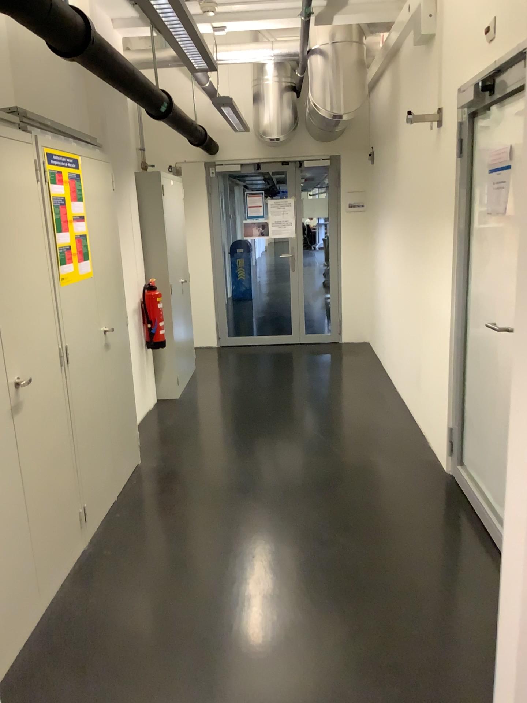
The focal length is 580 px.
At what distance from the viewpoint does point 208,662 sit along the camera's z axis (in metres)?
2.06

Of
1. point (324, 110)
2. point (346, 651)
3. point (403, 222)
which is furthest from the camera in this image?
point (324, 110)

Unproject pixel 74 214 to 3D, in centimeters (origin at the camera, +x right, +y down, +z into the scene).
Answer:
(-90, -62, 281)

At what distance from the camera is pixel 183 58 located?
110 inches

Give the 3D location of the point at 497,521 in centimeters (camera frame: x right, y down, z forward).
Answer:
(107, 81, 267)

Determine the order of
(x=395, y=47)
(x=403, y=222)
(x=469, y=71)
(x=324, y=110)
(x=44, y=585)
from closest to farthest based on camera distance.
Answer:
(x=44, y=585)
(x=469, y=71)
(x=395, y=47)
(x=403, y=222)
(x=324, y=110)

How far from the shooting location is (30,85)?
3217 millimetres

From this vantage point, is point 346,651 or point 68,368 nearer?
point 346,651

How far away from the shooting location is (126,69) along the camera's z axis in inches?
110

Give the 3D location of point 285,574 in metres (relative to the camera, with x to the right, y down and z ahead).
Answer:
(0.10, 1.00, 2.55)

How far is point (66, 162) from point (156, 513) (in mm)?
1825

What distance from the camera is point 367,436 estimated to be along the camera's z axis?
159 inches

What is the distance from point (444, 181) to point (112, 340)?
2072mm

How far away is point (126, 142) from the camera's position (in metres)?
4.08

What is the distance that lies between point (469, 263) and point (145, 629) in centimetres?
226

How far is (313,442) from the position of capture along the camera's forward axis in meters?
4.00

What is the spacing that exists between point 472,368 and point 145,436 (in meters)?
2.29

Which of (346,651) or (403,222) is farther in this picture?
(403,222)

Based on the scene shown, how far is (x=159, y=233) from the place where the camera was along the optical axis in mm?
4867

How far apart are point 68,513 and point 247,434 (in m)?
1.76

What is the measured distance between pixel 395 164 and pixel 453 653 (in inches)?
142

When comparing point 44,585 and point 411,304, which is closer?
point 44,585

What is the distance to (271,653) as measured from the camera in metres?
2.09
